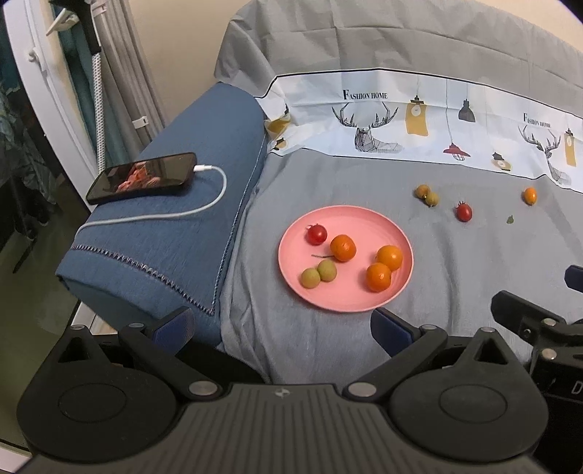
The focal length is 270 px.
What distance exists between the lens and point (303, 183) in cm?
53.6

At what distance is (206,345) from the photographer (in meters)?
0.310

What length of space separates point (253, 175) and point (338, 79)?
37.4 cm

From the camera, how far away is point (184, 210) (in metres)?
0.311

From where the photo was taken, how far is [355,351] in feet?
1.023

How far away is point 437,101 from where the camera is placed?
1.950 feet

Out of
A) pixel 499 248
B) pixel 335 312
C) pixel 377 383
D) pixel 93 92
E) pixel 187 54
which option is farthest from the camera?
pixel 187 54

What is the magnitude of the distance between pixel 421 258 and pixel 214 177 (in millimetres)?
337

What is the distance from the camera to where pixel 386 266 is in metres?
0.353

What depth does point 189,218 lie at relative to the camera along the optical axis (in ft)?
1.026

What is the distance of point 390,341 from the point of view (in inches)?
4.49

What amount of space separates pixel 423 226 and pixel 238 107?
18.01 inches

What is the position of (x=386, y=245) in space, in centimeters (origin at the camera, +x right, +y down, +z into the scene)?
(14.8, 0.2, 37.7)

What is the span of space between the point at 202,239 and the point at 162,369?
27.3cm

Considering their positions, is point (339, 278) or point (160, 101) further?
point (160, 101)

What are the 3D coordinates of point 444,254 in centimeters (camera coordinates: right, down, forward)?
(26.0, 1.7, 38.7)

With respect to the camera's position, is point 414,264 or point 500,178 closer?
point 414,264
